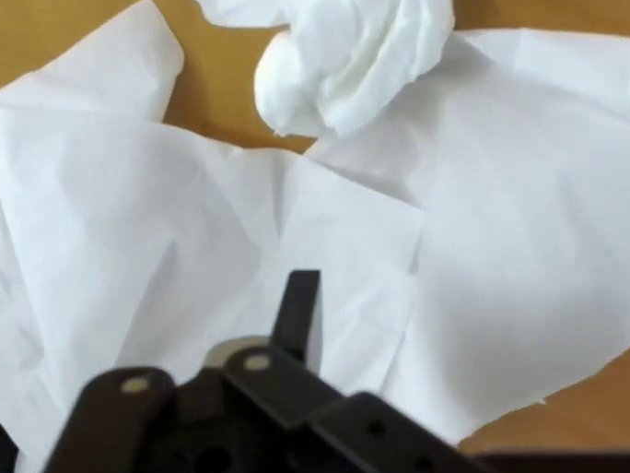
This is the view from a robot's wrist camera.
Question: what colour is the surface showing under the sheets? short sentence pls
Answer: The surface is an orange-brown colour.

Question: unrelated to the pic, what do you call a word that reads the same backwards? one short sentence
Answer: It's called a palindrome.

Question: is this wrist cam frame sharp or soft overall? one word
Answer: Soft

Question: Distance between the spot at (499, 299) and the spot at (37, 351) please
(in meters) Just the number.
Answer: 0.144

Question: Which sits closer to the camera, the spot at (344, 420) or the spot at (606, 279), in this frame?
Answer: spot at (344, 420)

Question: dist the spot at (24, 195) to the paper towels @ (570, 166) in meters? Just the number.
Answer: 0.153

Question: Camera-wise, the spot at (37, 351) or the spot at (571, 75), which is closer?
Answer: spot at (571, 75)

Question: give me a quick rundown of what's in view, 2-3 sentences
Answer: Thin, creased sheets that look like tissue or paper towel are spread over a flat surface, with a crumpled bunch near the top. Part of the gripper pokes in from the bottom edge, over the sheets.

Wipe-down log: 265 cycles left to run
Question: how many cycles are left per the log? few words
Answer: 265 cycles left

